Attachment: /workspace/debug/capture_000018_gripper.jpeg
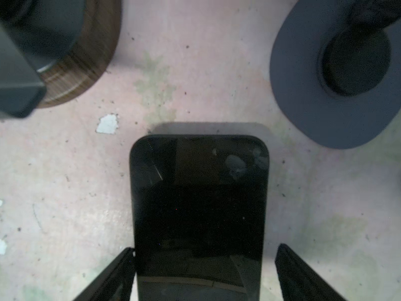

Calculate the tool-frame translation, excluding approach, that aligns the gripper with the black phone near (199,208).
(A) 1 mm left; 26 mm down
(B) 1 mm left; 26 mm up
(B)
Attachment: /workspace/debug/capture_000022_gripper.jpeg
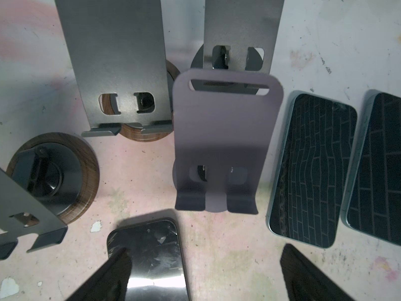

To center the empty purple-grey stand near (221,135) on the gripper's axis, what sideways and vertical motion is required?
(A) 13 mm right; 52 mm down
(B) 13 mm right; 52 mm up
(B)
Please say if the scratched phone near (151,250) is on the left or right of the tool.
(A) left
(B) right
(A)
